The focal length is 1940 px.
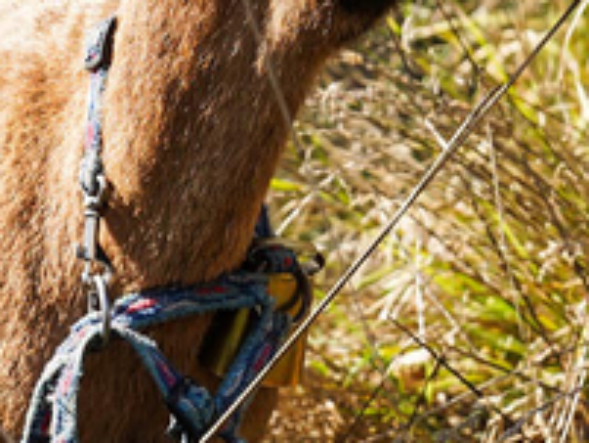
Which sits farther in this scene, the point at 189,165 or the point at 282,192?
the point at 282,192

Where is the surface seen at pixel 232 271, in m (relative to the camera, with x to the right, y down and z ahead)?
(-0.08, 0.06, 2.42)

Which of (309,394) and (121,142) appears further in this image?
(309,394)

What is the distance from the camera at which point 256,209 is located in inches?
94.6

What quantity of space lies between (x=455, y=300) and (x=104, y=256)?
1386 millimetres

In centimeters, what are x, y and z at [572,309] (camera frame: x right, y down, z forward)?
(48, 15, 349)

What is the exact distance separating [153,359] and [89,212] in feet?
0.62

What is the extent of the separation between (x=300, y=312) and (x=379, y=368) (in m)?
1.06

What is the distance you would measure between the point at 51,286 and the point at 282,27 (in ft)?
1.38

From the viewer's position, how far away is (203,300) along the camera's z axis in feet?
7.69

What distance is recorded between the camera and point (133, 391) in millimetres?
2351

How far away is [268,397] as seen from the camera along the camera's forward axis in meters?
2.62

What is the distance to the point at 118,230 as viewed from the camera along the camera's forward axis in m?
2.35

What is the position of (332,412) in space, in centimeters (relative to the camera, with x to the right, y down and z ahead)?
(7, 34, 353)

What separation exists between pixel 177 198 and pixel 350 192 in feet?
4.50

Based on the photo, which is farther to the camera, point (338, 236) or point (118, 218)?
point (338, 236)

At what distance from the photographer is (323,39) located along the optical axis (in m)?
2.28

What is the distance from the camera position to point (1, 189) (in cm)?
238

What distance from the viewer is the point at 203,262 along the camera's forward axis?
7.76ft

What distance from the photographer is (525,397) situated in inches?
132

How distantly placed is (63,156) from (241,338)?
12.5 inches
